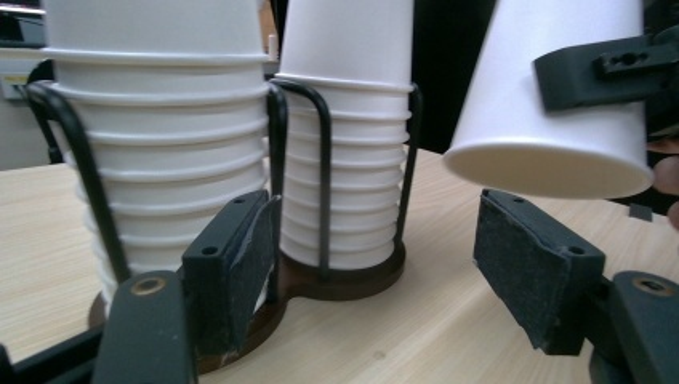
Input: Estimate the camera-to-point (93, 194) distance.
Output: Approximately 0.131 m.
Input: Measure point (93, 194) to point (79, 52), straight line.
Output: 0.051 m or so.
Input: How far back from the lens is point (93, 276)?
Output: Its depth is about 0.230 m.
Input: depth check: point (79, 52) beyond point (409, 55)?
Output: no
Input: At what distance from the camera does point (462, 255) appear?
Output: Depth: 0.284 m.
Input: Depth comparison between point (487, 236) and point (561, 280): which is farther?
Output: point (487, 236)
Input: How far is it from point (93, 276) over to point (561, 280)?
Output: Estimated: 0.266 m.
